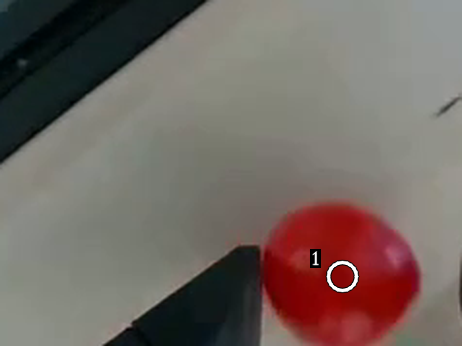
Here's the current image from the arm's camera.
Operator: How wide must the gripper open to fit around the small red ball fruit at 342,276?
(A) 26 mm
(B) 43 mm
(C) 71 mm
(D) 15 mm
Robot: A
